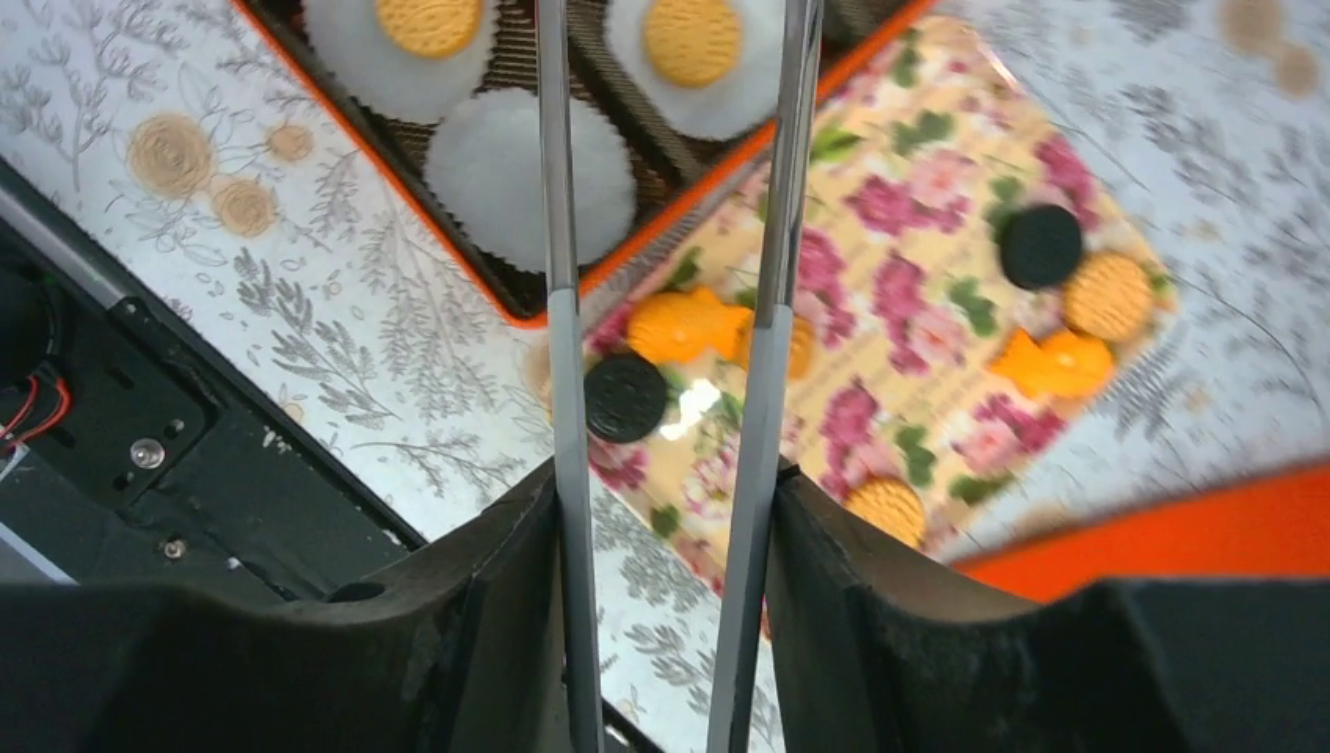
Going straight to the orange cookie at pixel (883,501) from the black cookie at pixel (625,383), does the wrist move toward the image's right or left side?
right

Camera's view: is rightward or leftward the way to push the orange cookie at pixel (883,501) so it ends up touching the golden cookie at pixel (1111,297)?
rightward

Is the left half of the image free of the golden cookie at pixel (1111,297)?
yes

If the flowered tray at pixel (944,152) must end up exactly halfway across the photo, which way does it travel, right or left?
left

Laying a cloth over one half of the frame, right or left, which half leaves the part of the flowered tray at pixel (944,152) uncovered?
left

